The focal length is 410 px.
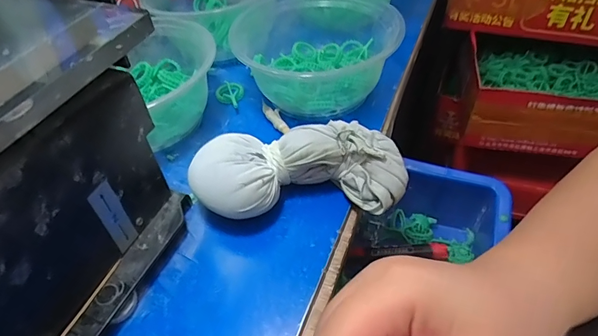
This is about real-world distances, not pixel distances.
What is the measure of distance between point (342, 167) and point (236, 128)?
11.2cm

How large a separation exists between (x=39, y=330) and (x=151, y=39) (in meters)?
0.251

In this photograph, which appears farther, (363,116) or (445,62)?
(445,62)

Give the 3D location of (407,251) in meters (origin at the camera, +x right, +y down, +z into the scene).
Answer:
(0.099, 0.076, 0.374)

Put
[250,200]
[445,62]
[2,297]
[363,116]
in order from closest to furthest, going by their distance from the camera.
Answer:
[2,297] → [250,200] → [363,116] → [445,62]

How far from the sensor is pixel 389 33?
0.332m

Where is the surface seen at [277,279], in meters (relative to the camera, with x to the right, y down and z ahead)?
(-0.013, 0.067, 0.243)

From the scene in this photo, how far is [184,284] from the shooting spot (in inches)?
9.69

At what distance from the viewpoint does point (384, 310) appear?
156mm

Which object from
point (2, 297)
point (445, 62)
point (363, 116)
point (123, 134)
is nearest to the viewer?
point (2, 297)

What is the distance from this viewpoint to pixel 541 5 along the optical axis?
0.547 meters

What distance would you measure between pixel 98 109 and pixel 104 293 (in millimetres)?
104

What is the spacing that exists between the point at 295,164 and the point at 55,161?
0.435 ft

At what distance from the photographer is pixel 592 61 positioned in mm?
590

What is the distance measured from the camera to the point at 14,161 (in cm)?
16.5

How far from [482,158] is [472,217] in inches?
11.26

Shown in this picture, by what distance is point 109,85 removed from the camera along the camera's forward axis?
0.200m

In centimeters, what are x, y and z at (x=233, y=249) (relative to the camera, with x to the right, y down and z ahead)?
(-4.2, 5.2, 25.9)

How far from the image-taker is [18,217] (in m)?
0.171

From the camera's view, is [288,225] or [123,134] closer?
[123,134]

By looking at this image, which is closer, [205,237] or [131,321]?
[131,321]

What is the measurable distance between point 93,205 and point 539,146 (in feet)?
1.768

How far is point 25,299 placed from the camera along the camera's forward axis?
190mm
